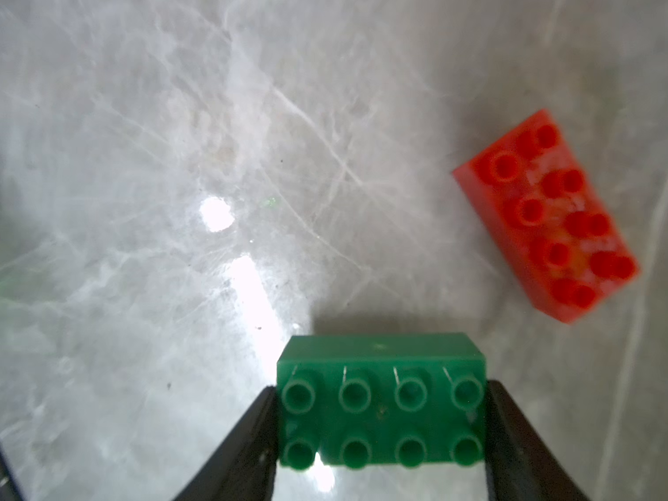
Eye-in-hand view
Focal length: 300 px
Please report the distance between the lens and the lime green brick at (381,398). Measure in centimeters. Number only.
8.6
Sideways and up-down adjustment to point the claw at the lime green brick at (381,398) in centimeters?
right: 0.4; up: 1.0
